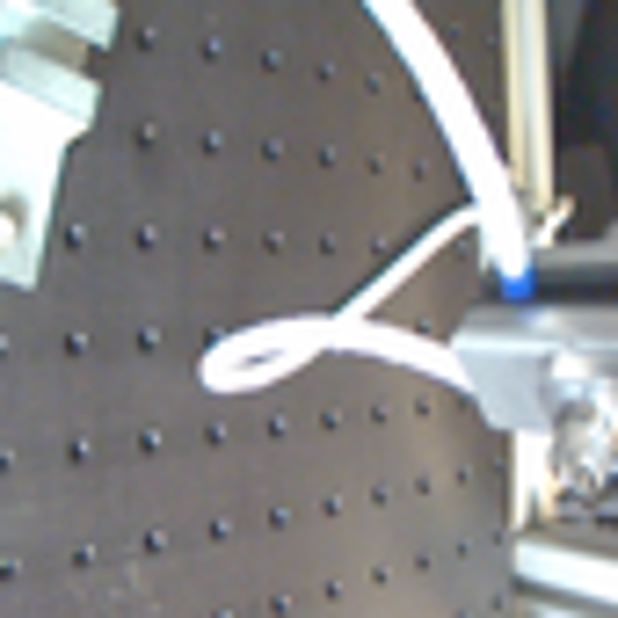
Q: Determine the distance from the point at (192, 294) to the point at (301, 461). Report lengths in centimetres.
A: 6.4 cm
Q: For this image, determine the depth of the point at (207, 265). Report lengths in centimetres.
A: 25.8 cm
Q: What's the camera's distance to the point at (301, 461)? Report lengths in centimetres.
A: 28.1 cm
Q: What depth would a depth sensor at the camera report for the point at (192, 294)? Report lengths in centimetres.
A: 25.5 cm
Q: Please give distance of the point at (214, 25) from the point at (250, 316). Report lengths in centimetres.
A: 7.7 cm
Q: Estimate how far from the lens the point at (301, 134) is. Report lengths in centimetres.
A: 28.1 cm
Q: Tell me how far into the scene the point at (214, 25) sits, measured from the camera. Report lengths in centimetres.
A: 25.9 cm
